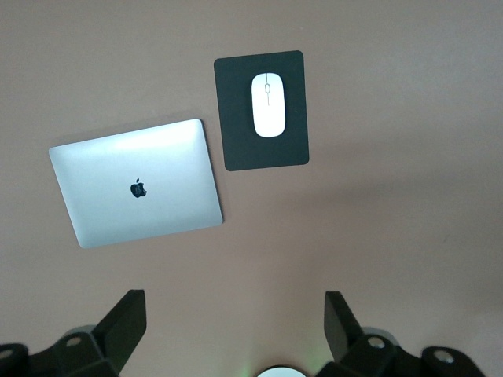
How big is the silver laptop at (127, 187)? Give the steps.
Actual span ≈ 30.3 cm
Endpoints: (64, 200), (211, 171)
Span in the image = √((211 − 64)² + (200 − 171)²) = 150 px
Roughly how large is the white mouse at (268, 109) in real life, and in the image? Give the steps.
Actual span ≈ 11.3 cm
Endpoints: (266, 73), (270, 136)
Span in the image = √((270 − 266)² + (136 − 73)²) = 63 px
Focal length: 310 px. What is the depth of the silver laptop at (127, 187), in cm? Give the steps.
Depth = focal length × actual span ÷ span in the image = 310 × 30.3 ÷ 150 = 62.6 cm
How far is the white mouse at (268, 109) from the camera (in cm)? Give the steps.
Depth = focal length × actual span ÷ span in the image = 310 × 11.3 ÷ 63 = 55.6 cm
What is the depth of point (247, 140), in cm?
58.7
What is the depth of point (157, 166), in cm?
58.8
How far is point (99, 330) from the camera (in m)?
0.12
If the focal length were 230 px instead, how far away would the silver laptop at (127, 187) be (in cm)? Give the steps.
Depth = focal length × actual span ÷ span in the image = 230 × 30.3 ÷ 150 = 46.5 cm
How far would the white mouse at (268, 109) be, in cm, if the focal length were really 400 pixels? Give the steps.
Depth = focal length × actual span ÷ span in the image = 400 × 11.3 ÷ 63 = 71.7 cm
